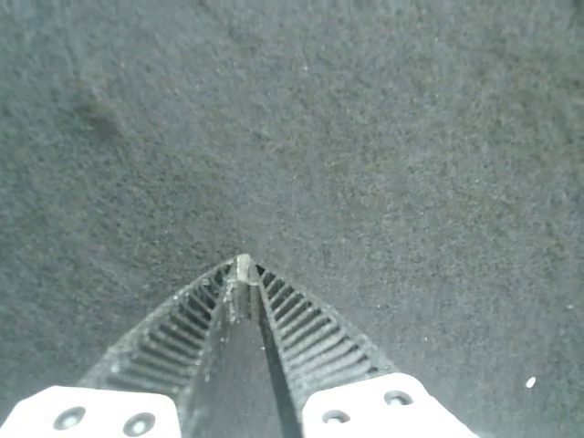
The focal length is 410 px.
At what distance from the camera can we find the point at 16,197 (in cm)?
13.5

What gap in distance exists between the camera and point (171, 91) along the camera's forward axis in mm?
141

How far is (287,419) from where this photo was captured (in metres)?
0.085

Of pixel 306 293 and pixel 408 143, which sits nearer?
pixel 306 293

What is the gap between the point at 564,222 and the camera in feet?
0.525

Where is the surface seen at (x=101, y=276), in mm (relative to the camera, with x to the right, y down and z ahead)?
(-61, 22, 139)

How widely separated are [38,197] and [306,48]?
0.103 metres

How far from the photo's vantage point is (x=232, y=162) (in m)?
0.144

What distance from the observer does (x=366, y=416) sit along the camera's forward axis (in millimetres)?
72

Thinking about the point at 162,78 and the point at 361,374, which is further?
the point at 162,78

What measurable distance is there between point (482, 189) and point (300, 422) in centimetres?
11.8

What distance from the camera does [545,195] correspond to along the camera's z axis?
0.521ft

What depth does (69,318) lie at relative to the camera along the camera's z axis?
5.43 inches

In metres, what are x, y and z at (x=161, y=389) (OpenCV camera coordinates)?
(-0.023, 0.034, 0.080)

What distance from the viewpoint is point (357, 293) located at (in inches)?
5.95

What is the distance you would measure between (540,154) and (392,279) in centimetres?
7.4

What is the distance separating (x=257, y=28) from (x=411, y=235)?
0.092 meters

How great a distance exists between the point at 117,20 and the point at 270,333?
4.46 inches

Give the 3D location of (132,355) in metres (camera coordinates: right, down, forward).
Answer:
(-0.031, 0.030, 0.086)

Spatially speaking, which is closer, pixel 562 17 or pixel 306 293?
pixel 306 293
